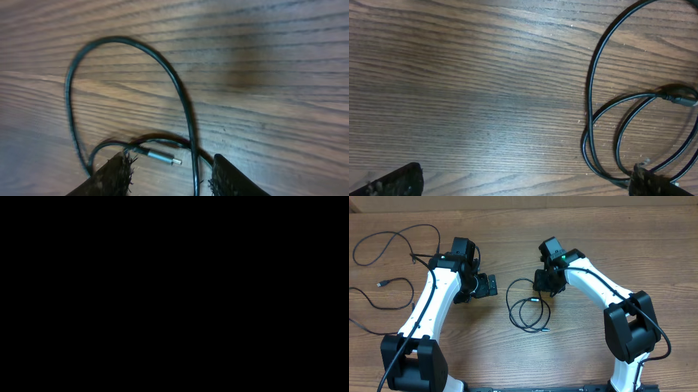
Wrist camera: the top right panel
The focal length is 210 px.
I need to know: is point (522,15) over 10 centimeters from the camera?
yes
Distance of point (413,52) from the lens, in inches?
6.9 inches
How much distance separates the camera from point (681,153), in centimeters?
24.8 centimeters
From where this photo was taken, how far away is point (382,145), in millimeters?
200 millimeters
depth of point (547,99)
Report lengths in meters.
0.205 meters
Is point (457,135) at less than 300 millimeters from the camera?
yes
